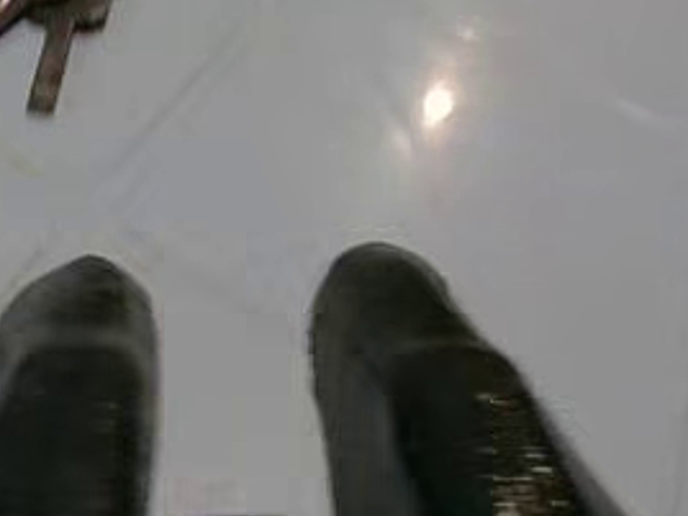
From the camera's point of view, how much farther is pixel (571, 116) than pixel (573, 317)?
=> About 0.046 m.
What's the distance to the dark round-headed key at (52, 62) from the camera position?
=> About 0.205 m.
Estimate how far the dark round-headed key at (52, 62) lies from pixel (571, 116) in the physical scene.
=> About 0.113 m.
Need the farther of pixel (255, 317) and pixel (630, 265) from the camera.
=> Pixel (630, 265).
